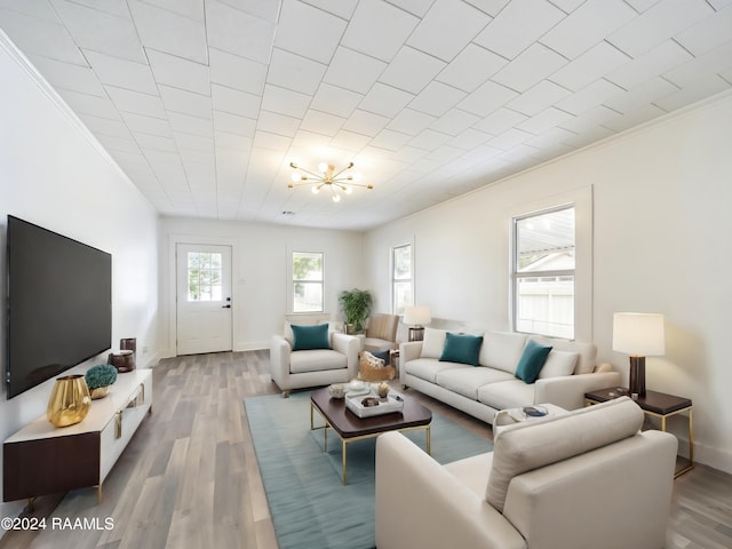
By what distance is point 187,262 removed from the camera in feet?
20.3

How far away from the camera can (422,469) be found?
1325 mm

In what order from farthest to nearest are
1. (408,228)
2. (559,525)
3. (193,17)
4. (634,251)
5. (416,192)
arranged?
1. (408,228)
2. (416,192)
3. (634,251)
4. (193,17)
5. (559,525)

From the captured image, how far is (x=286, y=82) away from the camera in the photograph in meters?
2.10

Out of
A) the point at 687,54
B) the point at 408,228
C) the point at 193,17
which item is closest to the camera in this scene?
the point at 193,17

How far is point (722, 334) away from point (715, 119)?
150cm

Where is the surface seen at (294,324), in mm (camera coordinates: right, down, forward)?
(-966, 672, 4508)

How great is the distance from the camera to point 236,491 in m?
2.11

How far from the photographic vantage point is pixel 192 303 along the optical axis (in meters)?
6.20

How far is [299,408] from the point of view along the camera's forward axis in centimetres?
350

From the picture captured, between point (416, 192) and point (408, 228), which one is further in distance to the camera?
point (408, 228)

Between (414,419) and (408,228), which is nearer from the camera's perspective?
(414,419)

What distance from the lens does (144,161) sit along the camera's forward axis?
3439 mm

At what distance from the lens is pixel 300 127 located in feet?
8.81

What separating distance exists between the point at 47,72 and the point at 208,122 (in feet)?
2.99

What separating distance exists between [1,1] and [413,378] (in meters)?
4.11

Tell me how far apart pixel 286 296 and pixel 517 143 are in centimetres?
522

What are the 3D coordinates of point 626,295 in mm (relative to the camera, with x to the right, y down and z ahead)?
(2225, 181, 2852)

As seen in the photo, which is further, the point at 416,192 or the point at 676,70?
the point at 416,192

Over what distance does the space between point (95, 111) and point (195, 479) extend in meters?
2.70

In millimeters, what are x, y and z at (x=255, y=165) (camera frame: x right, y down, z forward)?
(-1164, -1152, 3518)

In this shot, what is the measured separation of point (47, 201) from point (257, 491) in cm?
232

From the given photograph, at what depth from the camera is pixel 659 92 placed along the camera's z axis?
88.4 inches
